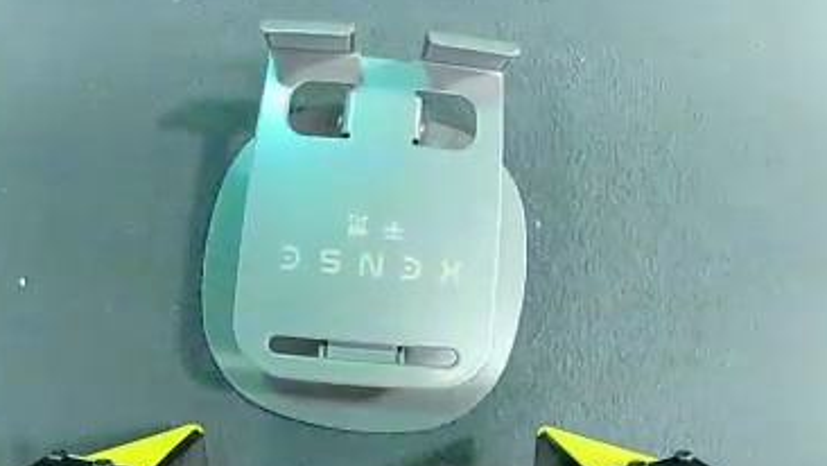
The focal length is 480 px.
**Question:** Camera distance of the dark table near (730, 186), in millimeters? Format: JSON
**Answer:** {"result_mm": 129}

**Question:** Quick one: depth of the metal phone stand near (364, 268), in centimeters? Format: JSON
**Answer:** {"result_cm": 10.4}

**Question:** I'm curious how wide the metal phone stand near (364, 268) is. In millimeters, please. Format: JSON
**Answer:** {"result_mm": 83}

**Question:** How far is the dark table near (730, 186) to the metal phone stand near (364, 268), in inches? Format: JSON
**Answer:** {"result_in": 5.1}

